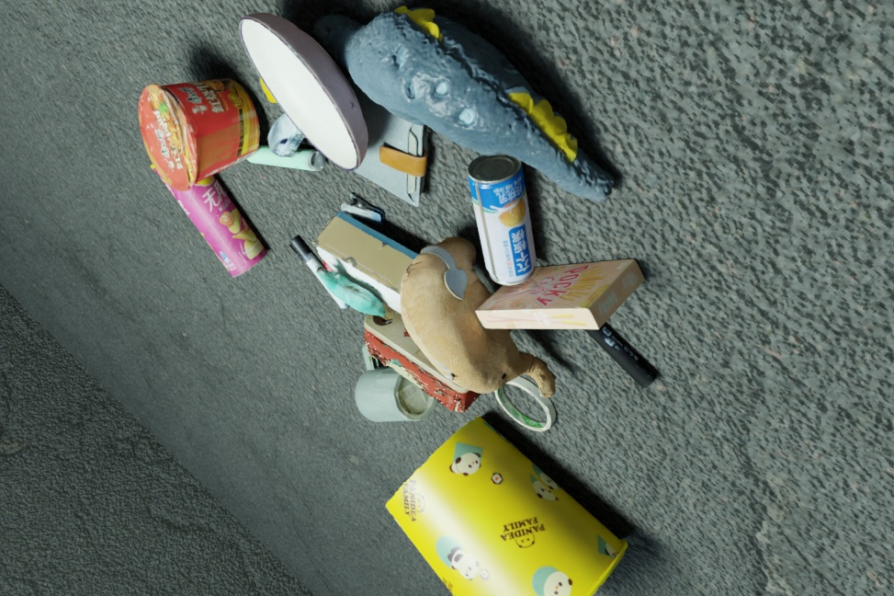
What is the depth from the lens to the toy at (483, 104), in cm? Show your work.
Edge pixels: (314, 24), (614, 186)
Real size across the line of sight ≈ 31.3 cm
Size in the image = sqrt((614 - 314)^2 + (186 - 24)^2) = 341 px
Focal length ≈ 840 px
Distance = focal length * real size / size in the image = 840 * 31.3 / 341 = 77.1 cm
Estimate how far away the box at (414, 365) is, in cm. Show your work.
Edge pixels: (365, 316), (461, 412)
Real size across the line of sight ≈ 17.5 cm
Size in the image = sqrt((461 - 365)^2 + (412 - 316)^2) = 136 px
Distance = focal length * real size / size in the image = 840 * 17.5 / 136 = 108.1 cm
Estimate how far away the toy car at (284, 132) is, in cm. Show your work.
Edge pixels: (273, 122), (297, 151)
Real size across the line of sight ≈ 4.6 cm
Size in the image = sqrt((297 - 273)^2 + (151 - 122)^2) = 38 px
Distance = focal length * real size / size in the image = 840 * 4.6 / 38 = 101.7 cm
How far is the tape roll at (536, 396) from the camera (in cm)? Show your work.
Edge pixels: (505, 384), (549, 429)
Real size across the line of sight ≈ 8.0 cm
Size in the image = sqrt((549 - 505)^2 + (429 - 384)^2) = 63 px
Distance = focal length * real size / size in the image = 840 * 8.0 / 63 = 106.7 cm
